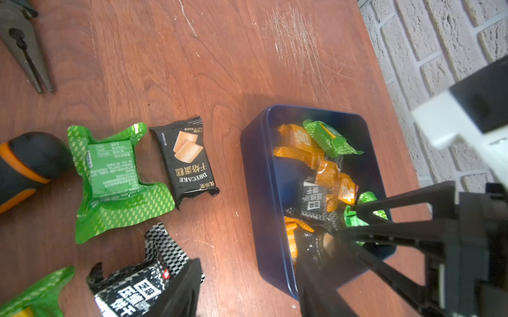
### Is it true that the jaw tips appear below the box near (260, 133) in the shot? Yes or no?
Yes.

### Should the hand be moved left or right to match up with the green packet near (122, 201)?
left

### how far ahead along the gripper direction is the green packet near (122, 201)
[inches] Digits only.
2.1

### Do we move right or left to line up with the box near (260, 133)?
right

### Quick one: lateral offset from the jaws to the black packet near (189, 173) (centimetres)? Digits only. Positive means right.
-6.0

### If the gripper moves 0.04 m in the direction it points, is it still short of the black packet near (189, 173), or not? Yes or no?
Yes.

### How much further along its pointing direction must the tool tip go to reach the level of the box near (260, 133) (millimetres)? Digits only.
120

